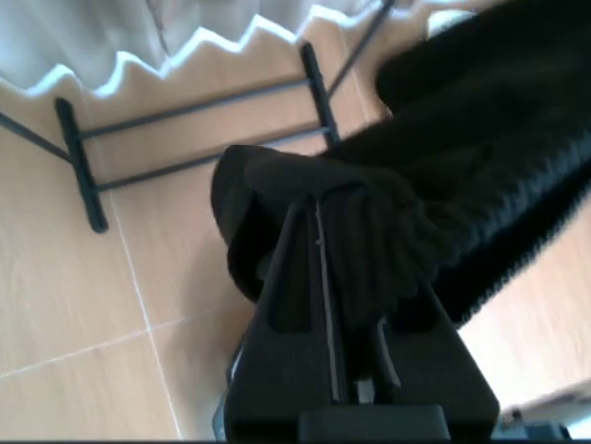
Q1. So how far away from us is pixel (27, 207) in this picture?
A1. 1.21 meters

Q2. Pixel (133, 278) to pixel (229, 343), how far?
A2. 0.34 meters

Q3. If you measured straight from pixel (67, 310) to pixel (27, 207) with a ruler, what would you get?
A3. 0.31 meters

